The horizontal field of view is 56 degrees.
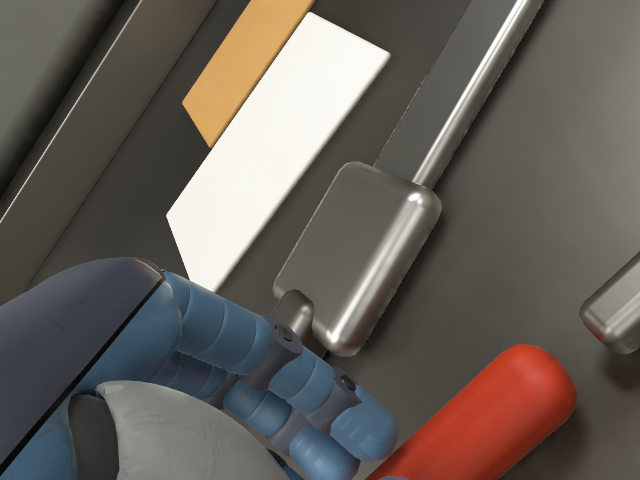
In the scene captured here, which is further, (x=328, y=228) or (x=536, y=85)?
(x=328, y=228)

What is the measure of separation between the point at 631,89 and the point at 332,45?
0.17 metres

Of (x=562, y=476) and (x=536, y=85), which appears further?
(x=536, y=85)

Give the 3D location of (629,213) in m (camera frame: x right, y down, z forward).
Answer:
(0.081, -0.007, 0.158)

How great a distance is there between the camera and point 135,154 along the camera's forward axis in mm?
481

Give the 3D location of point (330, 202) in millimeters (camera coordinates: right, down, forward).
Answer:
(4, -14, 229)

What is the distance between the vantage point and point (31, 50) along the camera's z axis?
0.47 m

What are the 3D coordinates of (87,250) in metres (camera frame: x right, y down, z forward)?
(-0.180, 0.008, 0.469)

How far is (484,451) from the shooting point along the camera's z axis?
0.14 metres

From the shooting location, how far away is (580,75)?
0.620 feet

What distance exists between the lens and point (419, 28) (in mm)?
264

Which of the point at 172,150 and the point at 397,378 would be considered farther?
the point at 172,150

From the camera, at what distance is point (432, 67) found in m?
0.23

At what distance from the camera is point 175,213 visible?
0.36 m

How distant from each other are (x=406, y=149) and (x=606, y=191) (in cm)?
7.3

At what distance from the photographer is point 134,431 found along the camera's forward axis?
7.5 cm

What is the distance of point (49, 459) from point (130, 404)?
0.01m

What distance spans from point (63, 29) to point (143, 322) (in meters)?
0.45

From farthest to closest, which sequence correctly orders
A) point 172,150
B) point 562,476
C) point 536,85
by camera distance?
point 172,150 > point 536,85 > point 562,476

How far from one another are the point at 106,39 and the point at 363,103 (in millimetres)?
316

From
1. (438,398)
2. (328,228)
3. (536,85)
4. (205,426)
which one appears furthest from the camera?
(328,228)

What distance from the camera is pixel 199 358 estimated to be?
133mm

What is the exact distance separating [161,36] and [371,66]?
0.27m
